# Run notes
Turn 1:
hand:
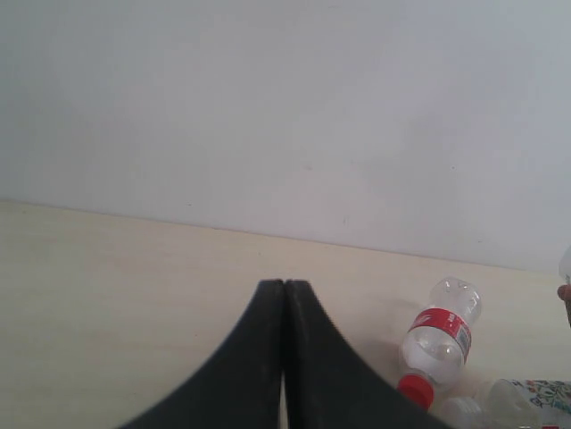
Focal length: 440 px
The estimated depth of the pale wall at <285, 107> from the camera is 0.614 m.
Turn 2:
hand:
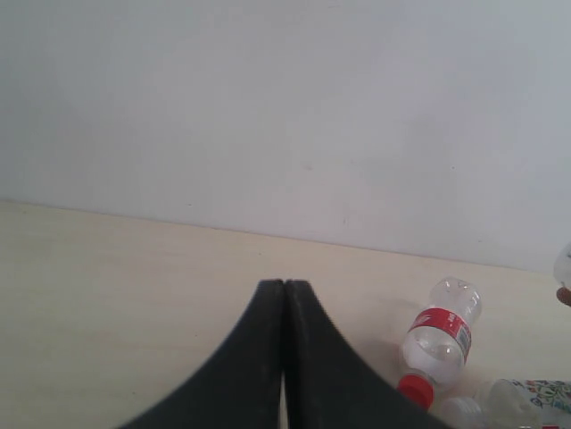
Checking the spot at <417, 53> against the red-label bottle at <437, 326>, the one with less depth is the red-label bottle at <437, 326>.
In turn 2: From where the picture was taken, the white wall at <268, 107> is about 0.612 m away.
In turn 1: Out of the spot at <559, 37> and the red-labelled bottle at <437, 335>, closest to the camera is the red-labelled bottle at <437, 335>.
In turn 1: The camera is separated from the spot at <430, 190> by 0.686 m.
